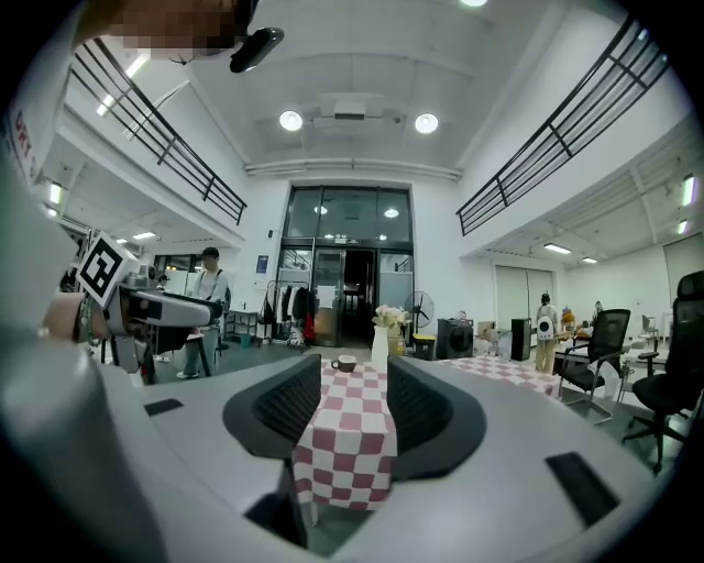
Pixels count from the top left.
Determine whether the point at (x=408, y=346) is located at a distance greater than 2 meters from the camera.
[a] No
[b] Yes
[b] Yes
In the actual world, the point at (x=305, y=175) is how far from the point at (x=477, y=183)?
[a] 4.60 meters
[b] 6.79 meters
[a] 4.60 meters
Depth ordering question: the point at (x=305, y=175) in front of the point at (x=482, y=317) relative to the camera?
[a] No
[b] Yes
[a] No
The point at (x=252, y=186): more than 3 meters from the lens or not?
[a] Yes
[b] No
[a] Yes
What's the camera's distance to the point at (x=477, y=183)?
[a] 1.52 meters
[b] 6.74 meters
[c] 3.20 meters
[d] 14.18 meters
[c] 3.20 meters
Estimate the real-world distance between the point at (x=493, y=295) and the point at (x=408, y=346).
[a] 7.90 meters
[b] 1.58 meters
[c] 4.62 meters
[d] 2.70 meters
[d] 2.70 meters
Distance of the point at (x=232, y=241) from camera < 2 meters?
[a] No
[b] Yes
[a] No
